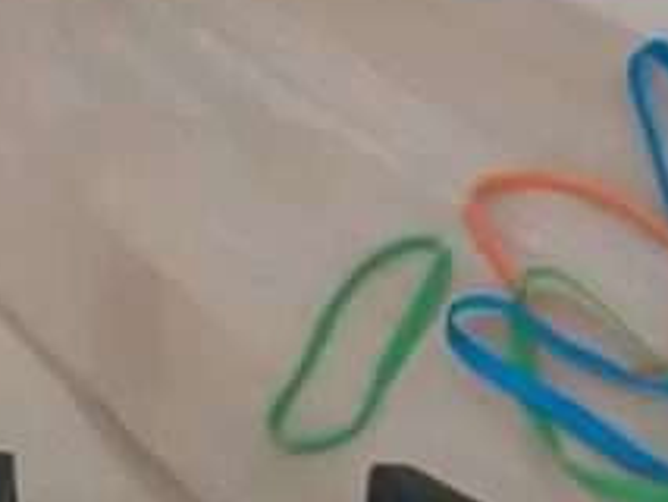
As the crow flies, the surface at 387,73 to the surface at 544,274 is eighty-two millimetres.
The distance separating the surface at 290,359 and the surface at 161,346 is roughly forty-five millimetres.
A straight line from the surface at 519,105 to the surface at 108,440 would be one hundred sixty-five millimetres long.
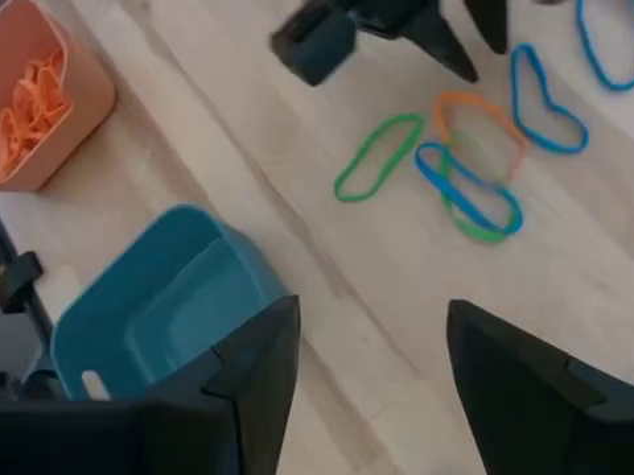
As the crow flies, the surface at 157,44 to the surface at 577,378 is four hundred six millimetres.
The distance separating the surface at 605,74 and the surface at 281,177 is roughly two hundred nineteen millimetres.
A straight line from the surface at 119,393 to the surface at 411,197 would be two hundred forty-nine millimetres long.
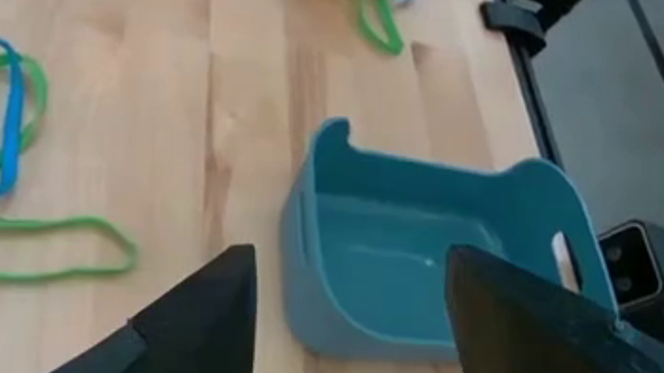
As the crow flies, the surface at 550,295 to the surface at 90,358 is sixty millimetres.
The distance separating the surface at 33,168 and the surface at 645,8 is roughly two thousand eight hundred five millimetres.
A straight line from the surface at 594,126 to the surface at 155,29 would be one thousand eight hundred ninety-four millimetres long.
